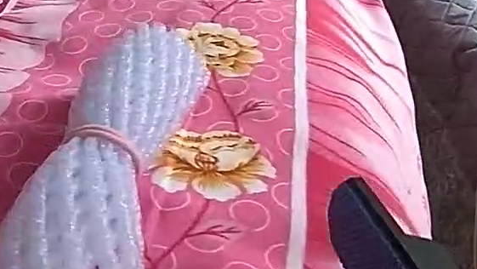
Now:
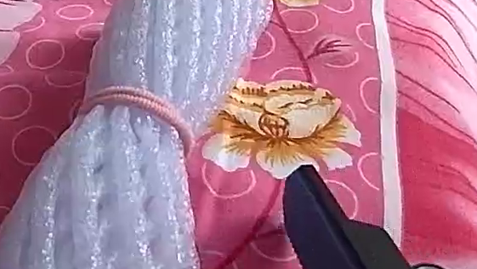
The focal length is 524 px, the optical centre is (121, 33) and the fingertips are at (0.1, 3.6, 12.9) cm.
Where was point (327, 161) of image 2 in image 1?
[247, 187]
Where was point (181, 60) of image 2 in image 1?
[134, 109]
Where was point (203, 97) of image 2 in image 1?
[150, 135]
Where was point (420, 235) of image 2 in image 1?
[319, 242]
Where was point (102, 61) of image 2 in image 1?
[77, 111]
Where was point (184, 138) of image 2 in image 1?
[136, 164]
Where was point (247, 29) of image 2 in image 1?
[187, 91]
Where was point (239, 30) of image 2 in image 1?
[180, 90]
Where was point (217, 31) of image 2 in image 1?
[162, 90]
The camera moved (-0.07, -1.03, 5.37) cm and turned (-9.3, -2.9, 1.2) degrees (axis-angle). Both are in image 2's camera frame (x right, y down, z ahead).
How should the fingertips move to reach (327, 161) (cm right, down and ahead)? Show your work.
In image 1: (247, 187)
Lens distortion: large, but it has little effect on this depth
With the camera's turn undone = (247, 187) rotated by (9.3, 2.9, -1.2) degrees = (273, 97)
Parallax in y = 97 − 161 = -64 px
Pixels from centre = 97 − 33 = 64 px
Depth = (focal length × move down − pixels from centre × move ahead) / parallax = (524 × (-1.03) − 64 × 5.37) / (-64) = (-539.72 − 343.68) / (-64) = -883.4 / (-64) = 13.8 cm
Right of the camera ≈ 5.9 cm
Down from the camera ≈ 3.6 cm
Offset = (right, down, depth) − fingertips = (5.9, 3.6, 13.8) − (0.1, 3.6, 12.9) = (5.8, 0.0, 0.9) cm
If I closed now, would that point be between the fingertips? no
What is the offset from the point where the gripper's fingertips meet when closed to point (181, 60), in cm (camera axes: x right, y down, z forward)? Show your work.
In image 1: (134, 109)
Lens distortion: small
With the camera's turn undone = (134, 109) rotated by (9.3, 2.9, -1.2) degrees = (161, 23)
Parallax in y = 23 − 60 = -37 px
Pixels from centre = 23 − 33 = -10 px
Depth = (focal length × move down − pixels from centre × move ahead) / parallax = (524 × (-1.03) − (-10) × 5.37) / (-37) = (-539.72 − (-53.7)) / (-37) = -486.02 / (-37) = 13.1 cm
Right of the camera = (x − centre x) × depth / focal length = (181 − 121) × 13.1 / 524 = 1.5 cm
Down from the camera = (y − centre y) × depth / focal length = (60 − 33) × 13.1 / 524 = 0.7 cm
Offset = (right, down, depth) − fingertips = (1.5, 0.7, 13.1) − (0.1, 3.6, 12.9) = (1.4, -2.9, 0.2) cm
If I closed now, would that point be between the fingertips? no
